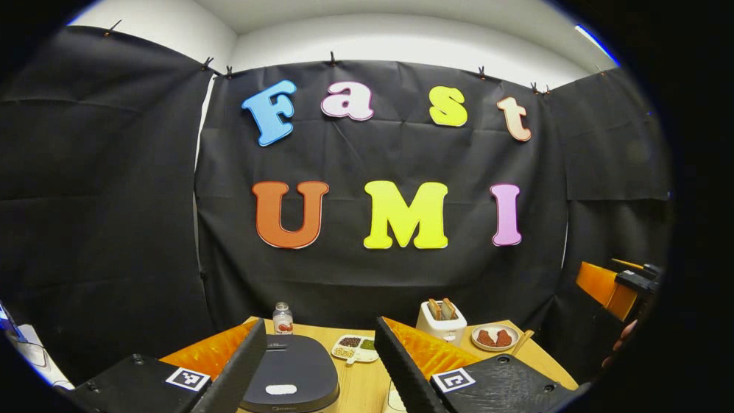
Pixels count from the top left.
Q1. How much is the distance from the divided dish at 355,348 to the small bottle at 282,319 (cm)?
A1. 25.5 cm

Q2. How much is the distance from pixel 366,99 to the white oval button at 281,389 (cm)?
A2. 111.2 cm

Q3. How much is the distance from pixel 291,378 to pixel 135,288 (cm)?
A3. 72.6 cm

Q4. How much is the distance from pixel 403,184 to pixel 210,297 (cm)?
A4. 101.8 cm

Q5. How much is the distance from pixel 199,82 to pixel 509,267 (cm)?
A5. 169.2 cm

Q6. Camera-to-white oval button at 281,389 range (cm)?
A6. 23.7 cm

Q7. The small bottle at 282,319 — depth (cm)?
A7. 56.6 cm

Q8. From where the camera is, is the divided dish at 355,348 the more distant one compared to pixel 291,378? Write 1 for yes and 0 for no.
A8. 1

